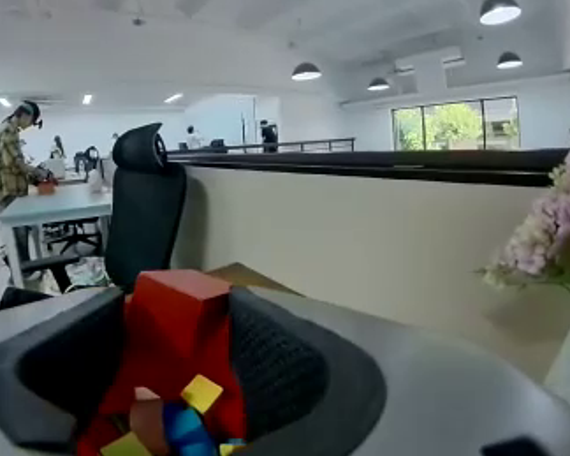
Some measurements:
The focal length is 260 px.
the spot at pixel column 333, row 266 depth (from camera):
0.54 meters
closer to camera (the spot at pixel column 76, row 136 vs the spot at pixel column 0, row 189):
the spot at pixel column 0, row 189
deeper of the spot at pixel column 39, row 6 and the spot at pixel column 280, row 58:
the spot at pixel column 280, row 58
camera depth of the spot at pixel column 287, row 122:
5.18 meters
